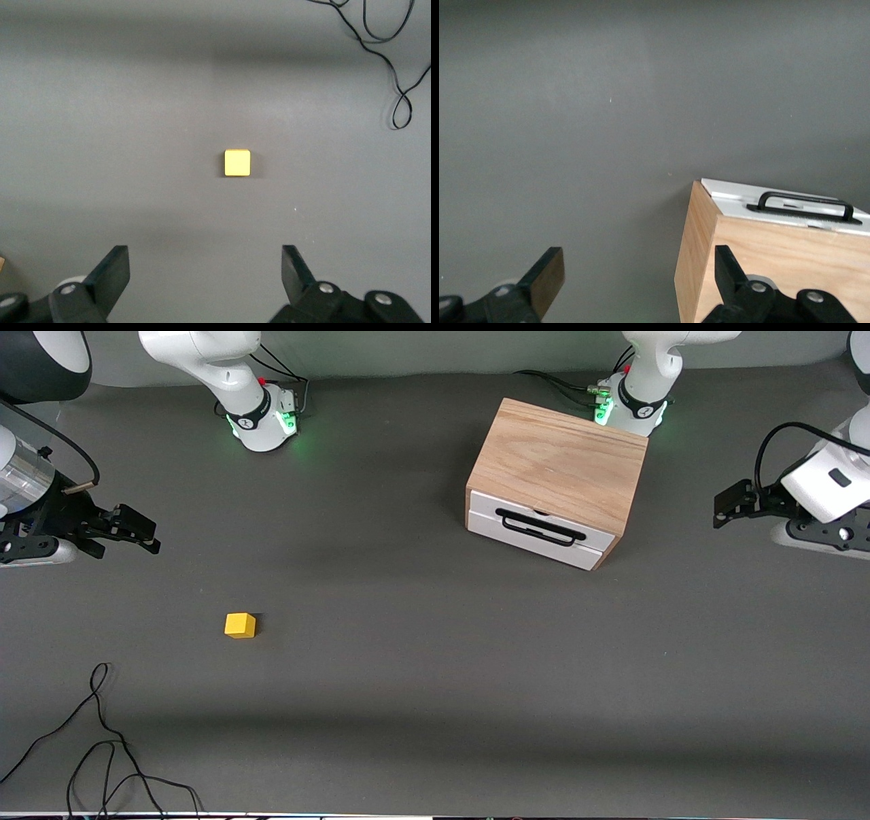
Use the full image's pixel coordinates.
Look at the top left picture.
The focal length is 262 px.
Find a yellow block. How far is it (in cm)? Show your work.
Location: (237, 163)
Edge pixels: (223, 163), (251, 163)
Span in the image = 251 - 223 = 28 px
Physical span ≈ 5.5 cm
Distance = focal length * physical span / span in the image = 262 * 5.5 / 28 = 51.5 cm
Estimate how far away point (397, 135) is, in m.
0.559
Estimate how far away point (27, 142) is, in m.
0.599
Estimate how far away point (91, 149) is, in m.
0.593
